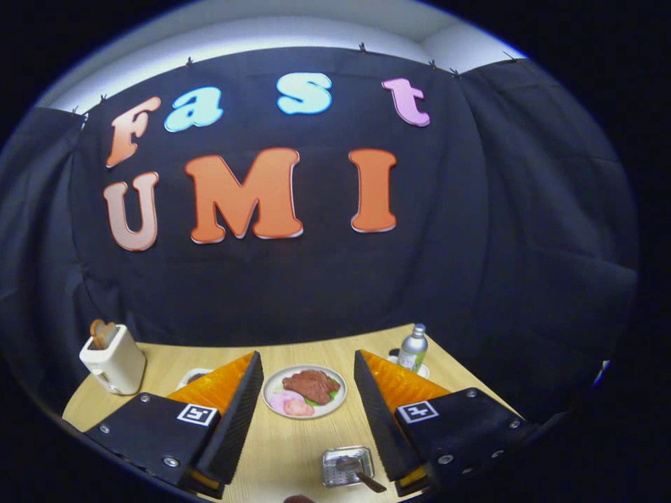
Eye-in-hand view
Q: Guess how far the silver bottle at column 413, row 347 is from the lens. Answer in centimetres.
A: 44
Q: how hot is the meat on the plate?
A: can't tell from a photo
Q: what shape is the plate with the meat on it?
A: round
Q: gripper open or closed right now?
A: It's open, with a wide gap between the two fingers.
